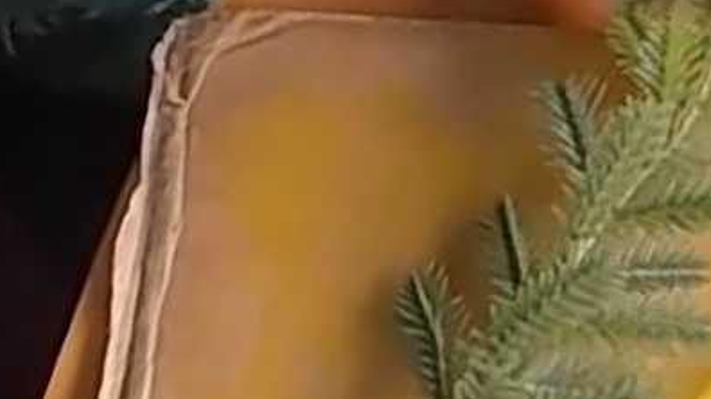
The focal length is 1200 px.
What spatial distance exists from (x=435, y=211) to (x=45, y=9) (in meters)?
0.142

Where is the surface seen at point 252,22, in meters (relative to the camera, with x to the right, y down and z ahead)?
(-0.021, -0.036, 0.248)

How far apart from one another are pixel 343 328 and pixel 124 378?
42 mm

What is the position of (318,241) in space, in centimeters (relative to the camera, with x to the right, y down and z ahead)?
(-0.7, 0.8, 23.1)

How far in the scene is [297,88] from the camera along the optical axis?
242mm

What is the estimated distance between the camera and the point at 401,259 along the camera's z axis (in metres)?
0.226

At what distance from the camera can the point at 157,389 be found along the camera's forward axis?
225 mm

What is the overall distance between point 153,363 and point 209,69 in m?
0.061

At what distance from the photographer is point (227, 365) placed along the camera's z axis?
0.736 feet

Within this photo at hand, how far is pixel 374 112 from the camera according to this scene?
0.784 ft

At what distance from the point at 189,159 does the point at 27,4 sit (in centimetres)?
10.5

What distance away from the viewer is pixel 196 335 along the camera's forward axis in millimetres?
227

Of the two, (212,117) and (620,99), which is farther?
(212,117)

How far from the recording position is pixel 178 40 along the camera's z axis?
0.821 feet

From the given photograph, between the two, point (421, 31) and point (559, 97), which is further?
point (421, 31)

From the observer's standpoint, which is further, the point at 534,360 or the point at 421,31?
the point at 421,31

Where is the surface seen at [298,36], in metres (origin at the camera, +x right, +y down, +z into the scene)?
(-0.011, -0.033, 0.246)

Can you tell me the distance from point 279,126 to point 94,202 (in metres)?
0.202

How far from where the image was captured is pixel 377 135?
0.237m

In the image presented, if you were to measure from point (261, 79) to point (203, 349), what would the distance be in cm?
5.6

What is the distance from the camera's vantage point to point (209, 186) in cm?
23.7
